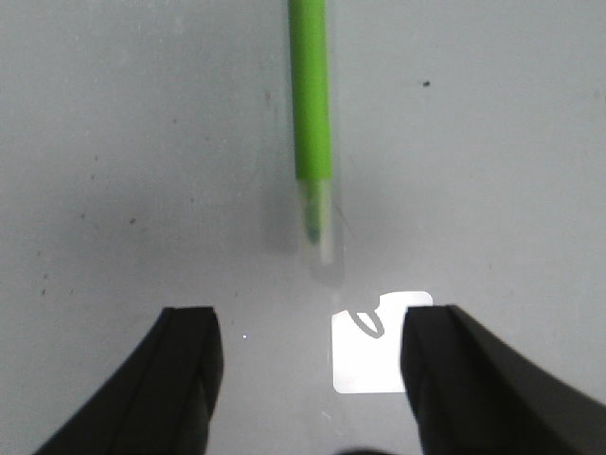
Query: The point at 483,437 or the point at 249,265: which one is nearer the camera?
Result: point at 483,437
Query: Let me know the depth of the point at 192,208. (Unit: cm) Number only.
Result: 21.7
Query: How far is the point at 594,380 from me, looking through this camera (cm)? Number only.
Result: 22.2
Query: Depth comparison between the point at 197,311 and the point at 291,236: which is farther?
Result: point at 291,236
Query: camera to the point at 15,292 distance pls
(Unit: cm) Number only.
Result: 21.6
